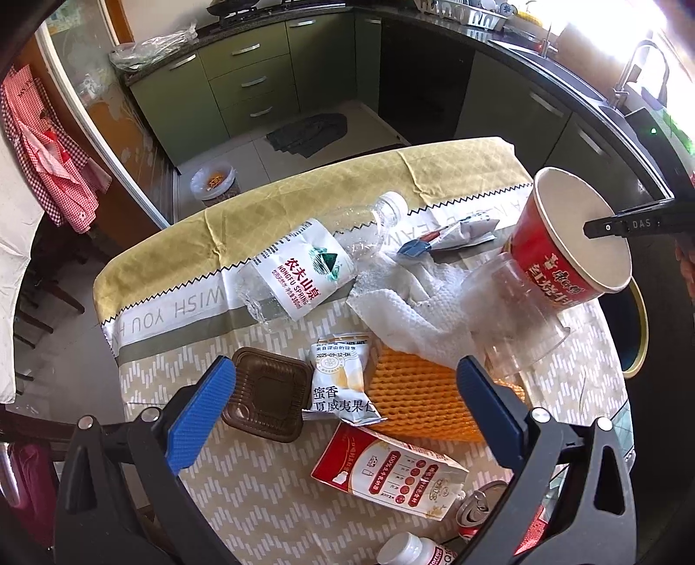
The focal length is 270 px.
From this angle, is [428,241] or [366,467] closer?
[366,467]

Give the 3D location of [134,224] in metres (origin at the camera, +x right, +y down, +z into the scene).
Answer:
(-0.969, -0.275, 0.925)

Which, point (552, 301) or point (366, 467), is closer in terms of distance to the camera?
point (366, 467)

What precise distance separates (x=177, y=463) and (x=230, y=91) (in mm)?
1625

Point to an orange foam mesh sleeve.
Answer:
(417, 391)

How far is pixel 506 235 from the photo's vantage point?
27.6cm

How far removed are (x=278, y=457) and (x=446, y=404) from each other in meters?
0.15

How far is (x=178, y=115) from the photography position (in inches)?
40.96

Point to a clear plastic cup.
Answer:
[513,322]

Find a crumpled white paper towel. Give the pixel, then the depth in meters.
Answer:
[417, 304], 0.223 meters

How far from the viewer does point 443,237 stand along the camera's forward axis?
0.786ft

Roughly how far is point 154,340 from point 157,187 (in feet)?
3.95

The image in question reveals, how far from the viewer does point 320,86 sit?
1.31 m

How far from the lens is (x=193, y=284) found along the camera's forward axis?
0.873 ft

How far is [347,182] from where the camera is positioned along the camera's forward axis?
28.8cm

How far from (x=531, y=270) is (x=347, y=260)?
0.538ft

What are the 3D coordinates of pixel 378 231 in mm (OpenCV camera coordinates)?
(35, -55, 276)

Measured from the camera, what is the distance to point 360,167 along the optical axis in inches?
11.43

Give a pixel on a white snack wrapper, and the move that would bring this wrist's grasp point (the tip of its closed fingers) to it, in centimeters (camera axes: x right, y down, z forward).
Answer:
(339, 383), offset (-0.4, 3.5, 5.0)

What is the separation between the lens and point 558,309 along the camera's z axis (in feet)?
0.65

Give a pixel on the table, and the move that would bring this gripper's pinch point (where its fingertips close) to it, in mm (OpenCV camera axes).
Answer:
(278, 487), offset (-59, 145, 52)

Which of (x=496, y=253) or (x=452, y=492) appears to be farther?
(x=496, y=253)

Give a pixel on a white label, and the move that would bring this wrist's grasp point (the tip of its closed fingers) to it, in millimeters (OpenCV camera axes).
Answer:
[304,270], offset (-31, -46, 76)
